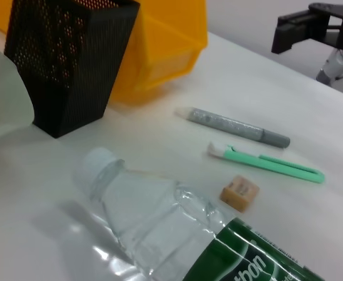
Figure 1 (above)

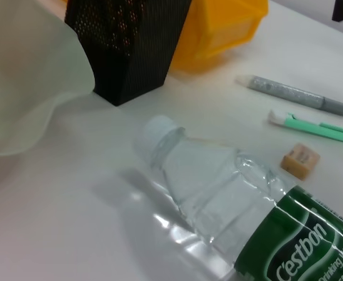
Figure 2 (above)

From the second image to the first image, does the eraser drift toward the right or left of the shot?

left

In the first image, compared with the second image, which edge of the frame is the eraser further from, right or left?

right

